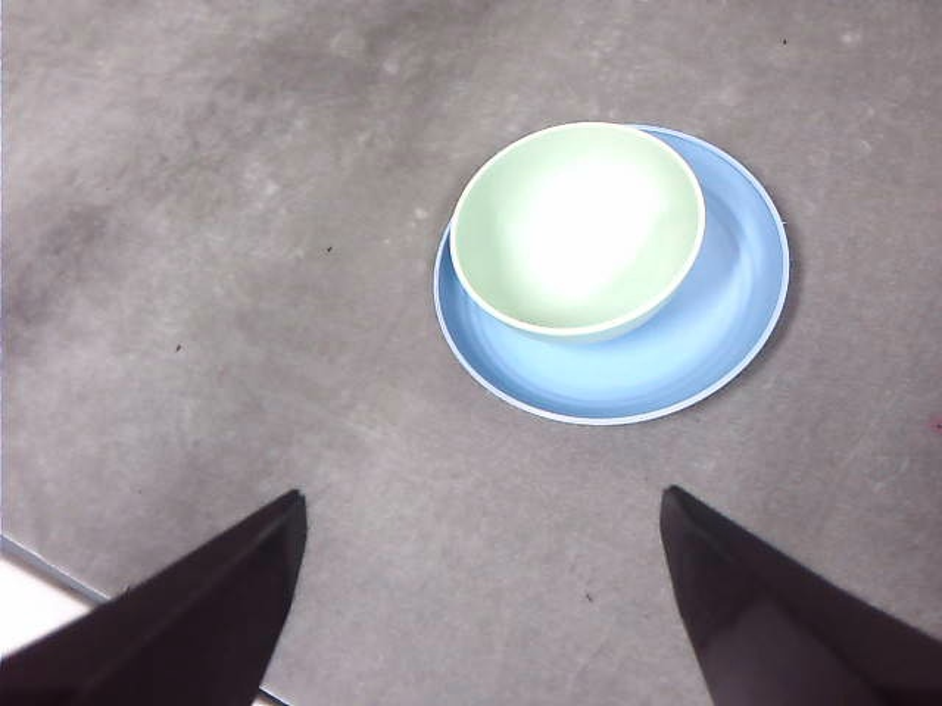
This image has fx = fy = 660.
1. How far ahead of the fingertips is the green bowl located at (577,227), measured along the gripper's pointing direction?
12.5 inches or so.
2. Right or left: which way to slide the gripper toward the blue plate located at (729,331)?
Easy: right.
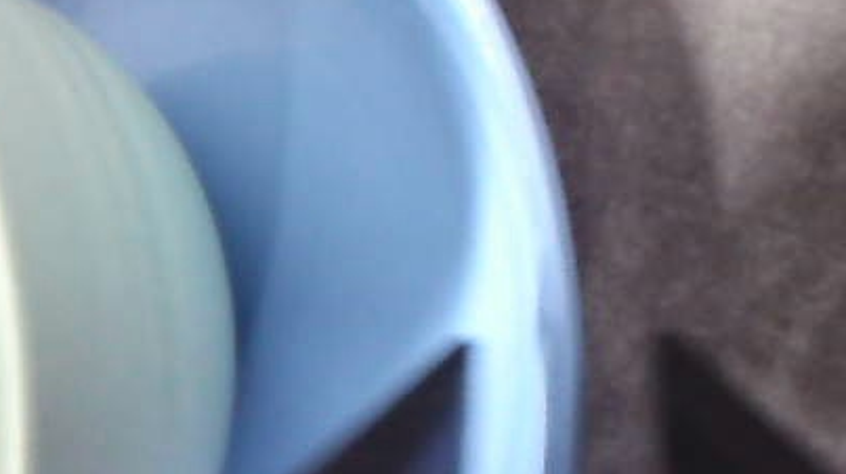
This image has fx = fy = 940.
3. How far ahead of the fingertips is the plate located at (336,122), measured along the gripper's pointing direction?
1.8 inches or so.
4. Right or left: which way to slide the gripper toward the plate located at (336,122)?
Easy: left.
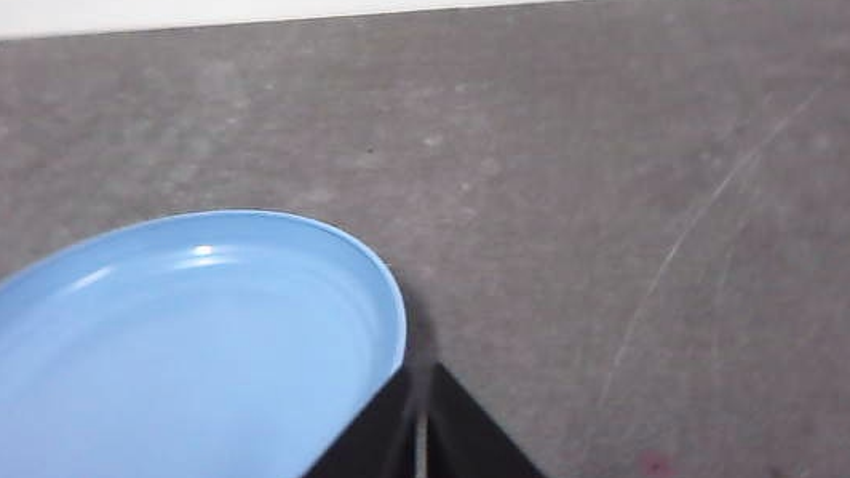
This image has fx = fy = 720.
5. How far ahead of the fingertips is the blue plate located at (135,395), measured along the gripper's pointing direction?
5.7 inches or so.
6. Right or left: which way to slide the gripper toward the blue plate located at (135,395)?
Easy: left.
